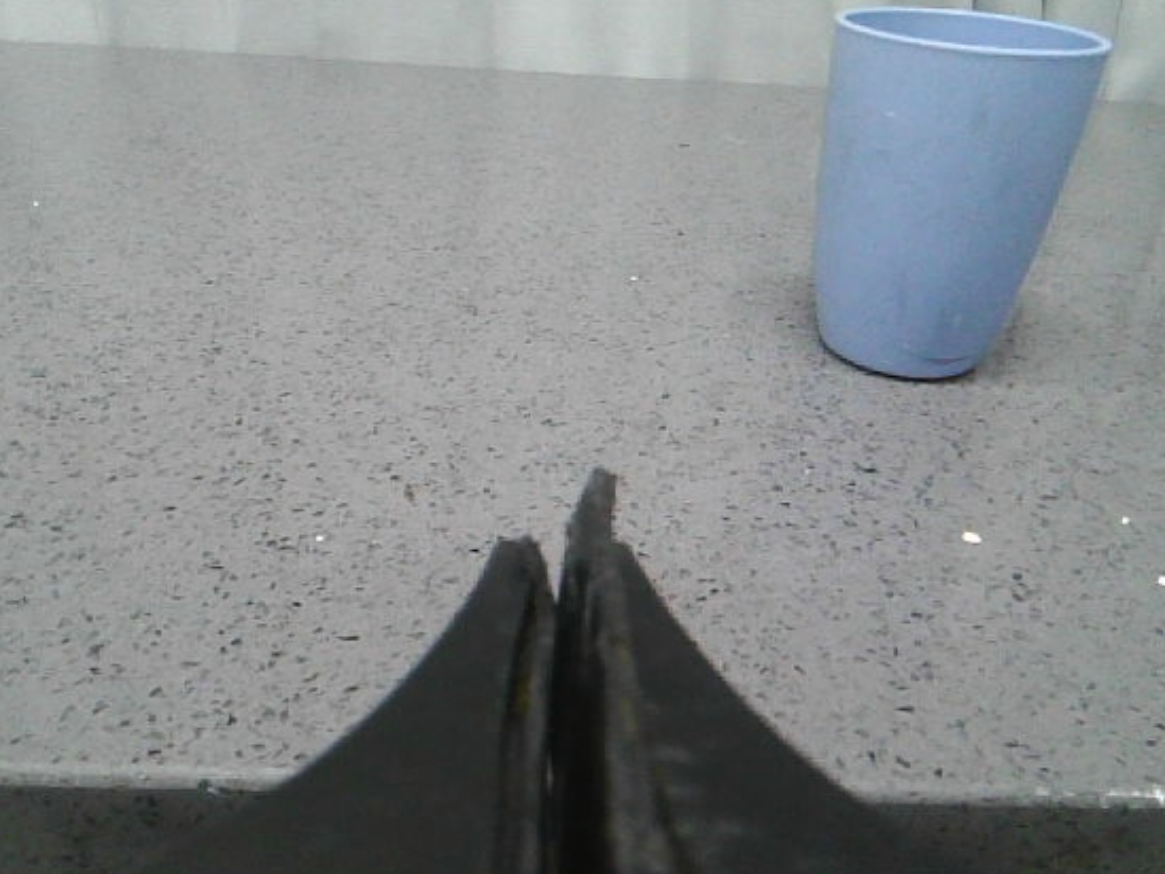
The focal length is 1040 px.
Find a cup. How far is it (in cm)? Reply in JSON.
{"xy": [955, 107], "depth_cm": 28.6}
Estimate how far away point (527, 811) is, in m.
0.078
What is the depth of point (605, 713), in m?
0.085
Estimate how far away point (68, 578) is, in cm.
23.0
